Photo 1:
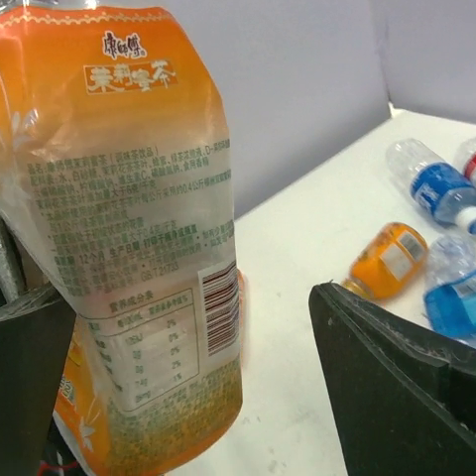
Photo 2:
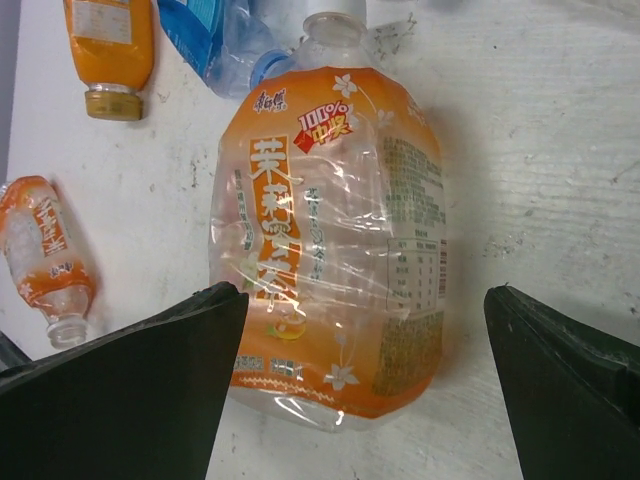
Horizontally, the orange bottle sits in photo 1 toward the right.
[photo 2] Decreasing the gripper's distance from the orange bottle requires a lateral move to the left.
